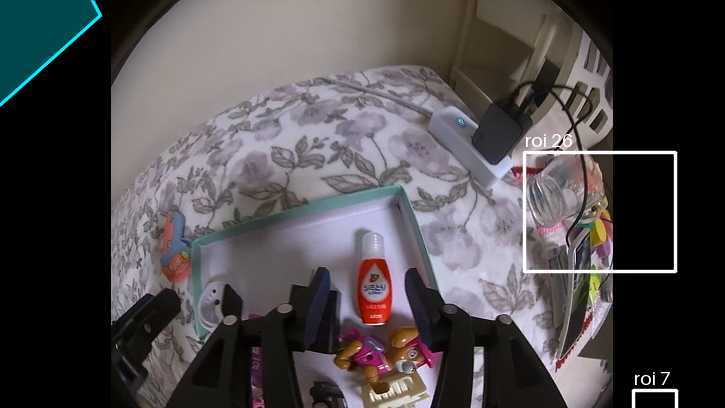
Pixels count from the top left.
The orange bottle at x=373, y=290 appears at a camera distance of 14.1 cm.
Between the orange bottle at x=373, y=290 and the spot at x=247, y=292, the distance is 12.8 cm.
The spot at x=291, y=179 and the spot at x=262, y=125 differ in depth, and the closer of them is the spot at x=291, y=179.
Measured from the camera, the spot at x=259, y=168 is 21.4 cm away.
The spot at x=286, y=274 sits 16.6 cm from the camera.
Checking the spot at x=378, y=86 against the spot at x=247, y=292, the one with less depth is the spot at x=247, y=292.
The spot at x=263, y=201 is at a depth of 19.7 cm.
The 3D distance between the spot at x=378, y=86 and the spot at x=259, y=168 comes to 23.2 cm.
